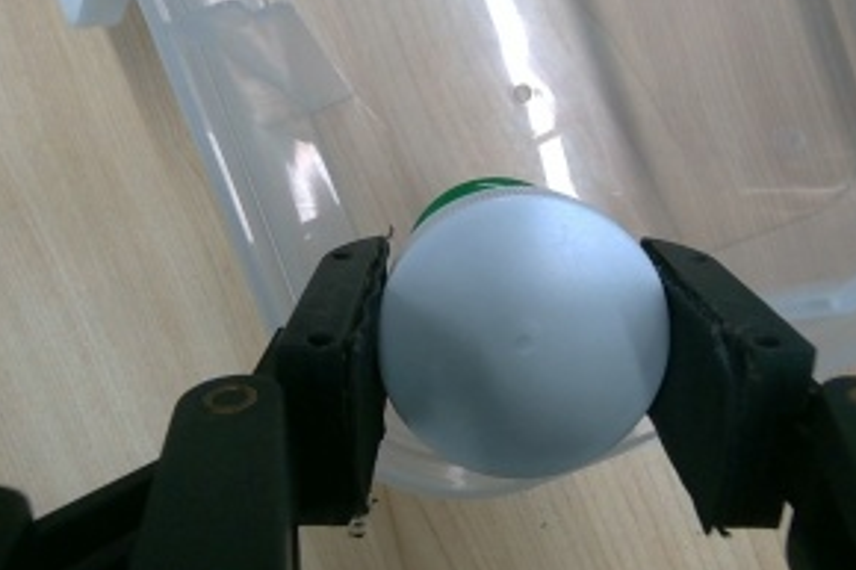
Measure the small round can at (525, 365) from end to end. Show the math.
True size ≈ 3.9 cm
Edge pixels: (525, 187), (525, 479)
Size in pixels = 479 - 187 = 292 px
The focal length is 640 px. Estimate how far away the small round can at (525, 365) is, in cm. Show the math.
Depth = focal length · true size / size in pixels = 640 · 3.9 / 292 = 8.5 cm
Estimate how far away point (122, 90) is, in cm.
21.0
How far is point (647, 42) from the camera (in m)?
0.21
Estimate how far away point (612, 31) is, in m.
0.21
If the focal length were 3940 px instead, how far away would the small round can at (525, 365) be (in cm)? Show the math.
Depth = focal length · true size / size in pixels = 3940 · 3.9 / 292 = 52.6 cm
